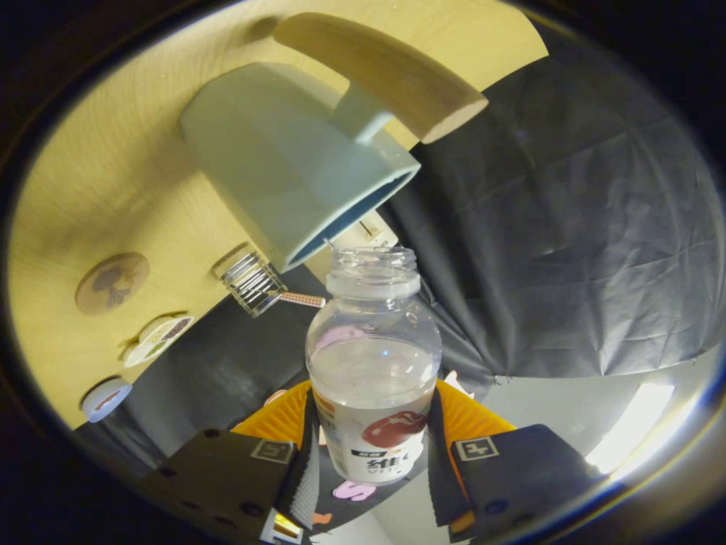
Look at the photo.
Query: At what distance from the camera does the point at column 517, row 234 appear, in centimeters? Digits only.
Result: 83.9
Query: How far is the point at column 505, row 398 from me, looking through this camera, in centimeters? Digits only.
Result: 131.4
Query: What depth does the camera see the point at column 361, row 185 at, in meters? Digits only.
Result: 0.070
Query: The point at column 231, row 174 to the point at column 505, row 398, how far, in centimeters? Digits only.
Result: 192.9
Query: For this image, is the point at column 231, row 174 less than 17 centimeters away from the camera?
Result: Yes.
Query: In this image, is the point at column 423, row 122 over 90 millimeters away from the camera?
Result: No.
